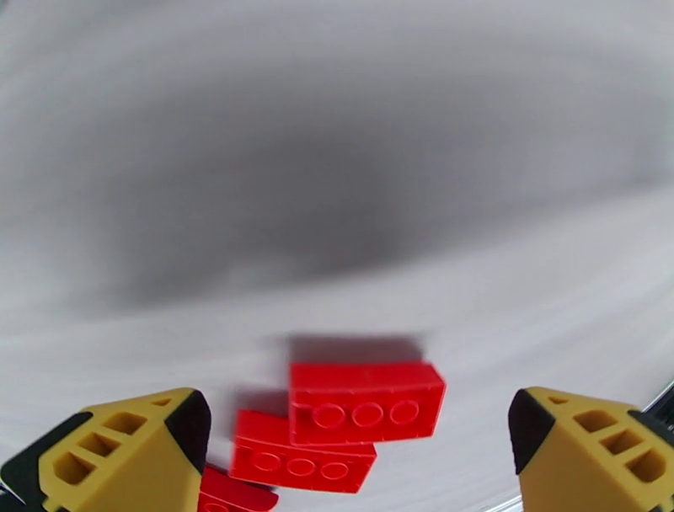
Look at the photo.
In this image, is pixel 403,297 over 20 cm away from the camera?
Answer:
No.
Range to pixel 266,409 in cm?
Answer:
14.6 cm.
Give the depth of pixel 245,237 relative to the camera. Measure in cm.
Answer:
13.0 cm.
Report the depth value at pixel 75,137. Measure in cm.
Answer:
10.7 cm.
